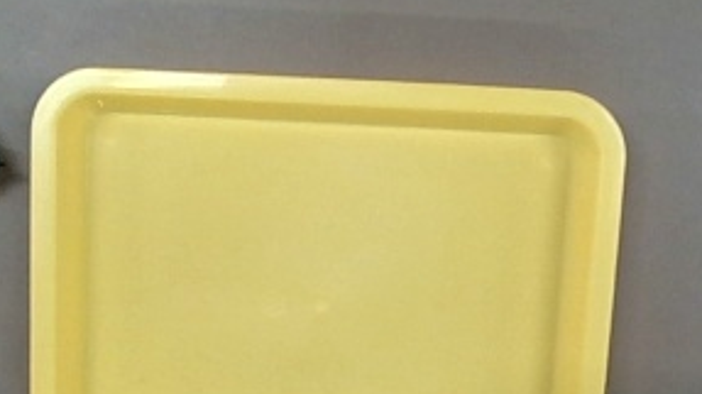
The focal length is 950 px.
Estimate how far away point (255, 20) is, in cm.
54.7
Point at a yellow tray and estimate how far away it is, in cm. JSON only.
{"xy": [326, 307], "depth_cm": 56.9}
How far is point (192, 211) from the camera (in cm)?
56.3
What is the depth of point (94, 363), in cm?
57.7
